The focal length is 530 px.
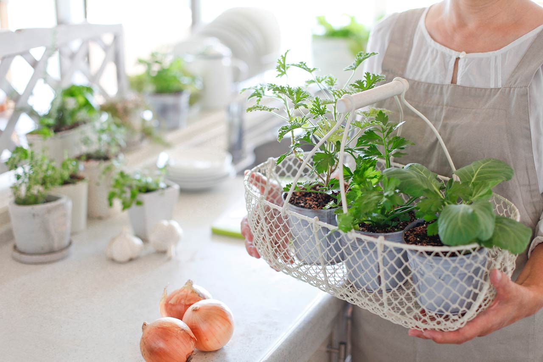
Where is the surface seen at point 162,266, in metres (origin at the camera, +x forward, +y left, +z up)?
(1.11, 0.23, -0.18)

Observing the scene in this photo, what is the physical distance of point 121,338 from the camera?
87 cm

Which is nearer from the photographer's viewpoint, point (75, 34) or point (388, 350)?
point (388, 350)

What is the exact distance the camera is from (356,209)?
2.06ft

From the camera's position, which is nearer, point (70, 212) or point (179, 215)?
point (70, 212)

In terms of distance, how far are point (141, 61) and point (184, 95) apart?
0.19 metres

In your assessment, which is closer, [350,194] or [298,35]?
[350,194]

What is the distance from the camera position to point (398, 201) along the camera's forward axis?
0.60 meters

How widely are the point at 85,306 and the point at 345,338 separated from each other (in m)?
0.54

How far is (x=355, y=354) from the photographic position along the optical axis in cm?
110

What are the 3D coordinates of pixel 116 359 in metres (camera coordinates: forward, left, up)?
(0.81, 0.24, -0.27)

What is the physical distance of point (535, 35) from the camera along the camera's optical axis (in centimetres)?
79

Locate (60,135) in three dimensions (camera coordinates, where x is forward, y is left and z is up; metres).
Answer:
(1.28, 0.51, 0.11)

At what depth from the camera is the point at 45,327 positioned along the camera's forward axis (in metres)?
0.89

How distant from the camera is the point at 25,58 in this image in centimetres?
133

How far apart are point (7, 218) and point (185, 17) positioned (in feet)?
5.88

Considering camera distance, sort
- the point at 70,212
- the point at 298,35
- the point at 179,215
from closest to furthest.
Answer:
the point at 70,212 < the point at 179,215 < the point at 298,35

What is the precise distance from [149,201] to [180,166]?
1.06ft

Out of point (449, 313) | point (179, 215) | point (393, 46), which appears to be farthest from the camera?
point (179, 215)

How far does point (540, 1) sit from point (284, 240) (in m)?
1.51

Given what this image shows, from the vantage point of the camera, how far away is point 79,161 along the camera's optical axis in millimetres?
1276

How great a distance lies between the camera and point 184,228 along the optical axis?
50.9 inches

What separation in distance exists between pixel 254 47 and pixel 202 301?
6.03 ft
